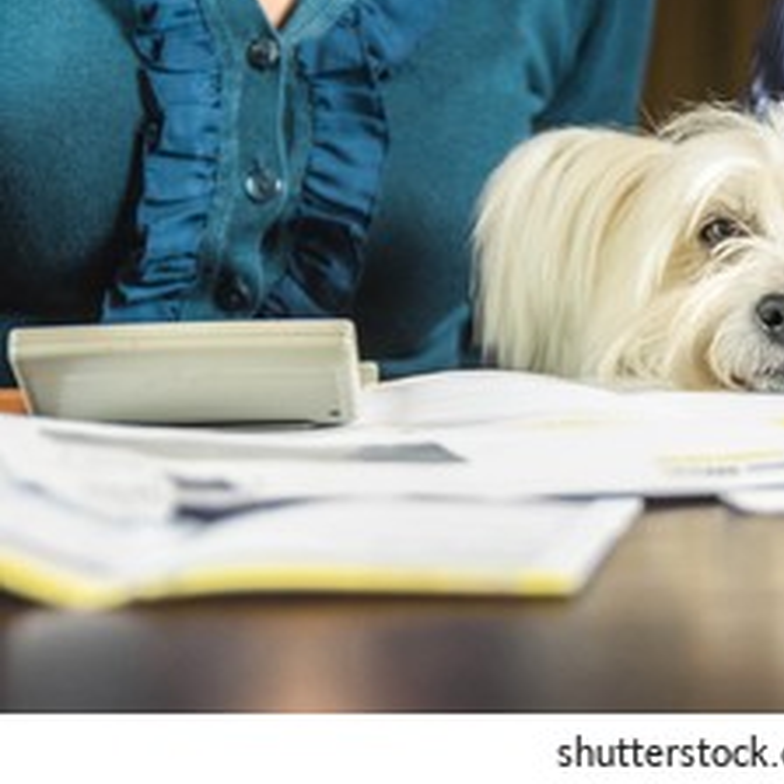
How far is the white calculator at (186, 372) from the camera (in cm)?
189.8
